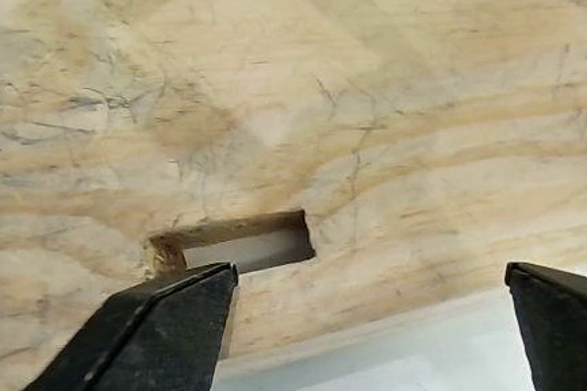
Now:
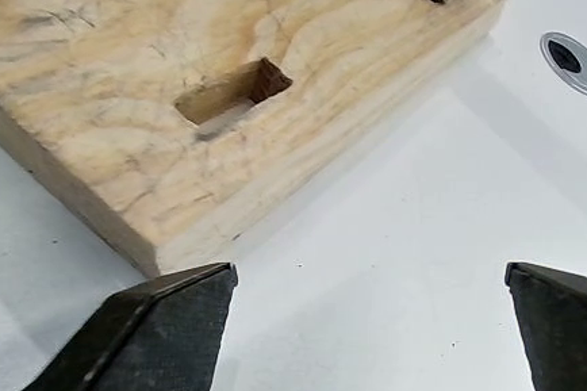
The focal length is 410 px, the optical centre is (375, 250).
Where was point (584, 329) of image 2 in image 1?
on the gripper
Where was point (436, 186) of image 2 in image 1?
out of view
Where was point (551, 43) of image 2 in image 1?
out of view
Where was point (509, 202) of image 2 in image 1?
out of view
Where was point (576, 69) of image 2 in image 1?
out of view
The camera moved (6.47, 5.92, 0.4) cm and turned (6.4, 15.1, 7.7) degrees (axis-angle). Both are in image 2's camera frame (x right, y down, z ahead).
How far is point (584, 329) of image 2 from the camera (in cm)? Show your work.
Same point in image 1: it moves with the camera, so can't triangulate
Estimated depth ≈ 6.7 cm
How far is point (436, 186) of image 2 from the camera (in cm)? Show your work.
Same point in image 1: out of view, so can't triangulate
Estimated depth ≈ 17.8 cm
